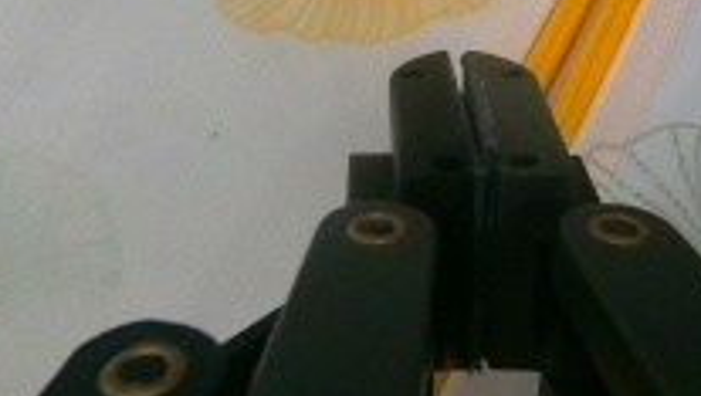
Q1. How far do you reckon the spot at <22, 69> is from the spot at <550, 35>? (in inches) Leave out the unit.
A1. 3.4

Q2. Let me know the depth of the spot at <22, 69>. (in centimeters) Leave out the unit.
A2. 12.1

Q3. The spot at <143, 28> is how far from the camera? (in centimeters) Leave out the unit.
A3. 12.0

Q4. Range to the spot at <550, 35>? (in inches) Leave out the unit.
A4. 4.5

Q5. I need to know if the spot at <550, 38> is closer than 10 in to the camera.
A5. Yes.

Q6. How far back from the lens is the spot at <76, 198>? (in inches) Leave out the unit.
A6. 4.5

